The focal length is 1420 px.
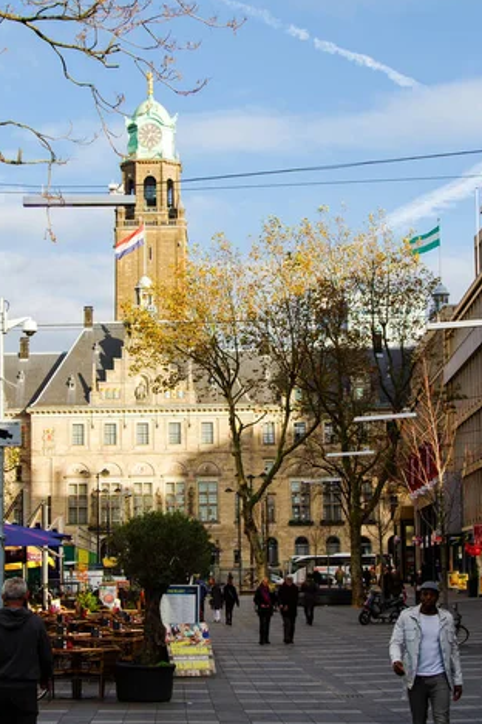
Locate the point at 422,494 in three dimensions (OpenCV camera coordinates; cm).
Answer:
(768, 559, 6008)

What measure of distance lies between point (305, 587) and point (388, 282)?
11161mm

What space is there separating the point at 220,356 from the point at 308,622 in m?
10.8

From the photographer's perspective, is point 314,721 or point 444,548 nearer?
point 314,721

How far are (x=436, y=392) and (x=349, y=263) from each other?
603 centimetres

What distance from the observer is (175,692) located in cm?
2231

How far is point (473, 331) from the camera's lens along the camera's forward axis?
65.6m

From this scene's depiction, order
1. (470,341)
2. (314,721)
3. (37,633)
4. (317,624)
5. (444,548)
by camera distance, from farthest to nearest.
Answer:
(470,341), (317,624), (444,548), (314,721), (37,633)

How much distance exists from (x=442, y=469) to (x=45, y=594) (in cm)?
1259

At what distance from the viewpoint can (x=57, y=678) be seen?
72.1 feet

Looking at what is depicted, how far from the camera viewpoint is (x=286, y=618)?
3705 cm

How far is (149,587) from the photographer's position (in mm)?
22114

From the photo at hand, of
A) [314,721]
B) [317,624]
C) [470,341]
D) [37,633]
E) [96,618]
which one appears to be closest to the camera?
[37,633]

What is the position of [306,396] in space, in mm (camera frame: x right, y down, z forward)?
(2487, 1317, 53685)

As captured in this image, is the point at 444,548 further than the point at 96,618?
Yes

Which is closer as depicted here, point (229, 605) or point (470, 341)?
point (229, 605)

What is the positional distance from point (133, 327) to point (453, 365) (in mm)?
26484

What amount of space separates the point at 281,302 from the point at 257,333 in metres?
1.55

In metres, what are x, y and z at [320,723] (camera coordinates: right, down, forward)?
(0.98, 4.44, 17.47)

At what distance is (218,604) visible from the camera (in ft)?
173

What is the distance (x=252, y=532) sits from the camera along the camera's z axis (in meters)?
54.2

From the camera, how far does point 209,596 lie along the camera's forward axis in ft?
194

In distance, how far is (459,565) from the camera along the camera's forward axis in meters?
74.7
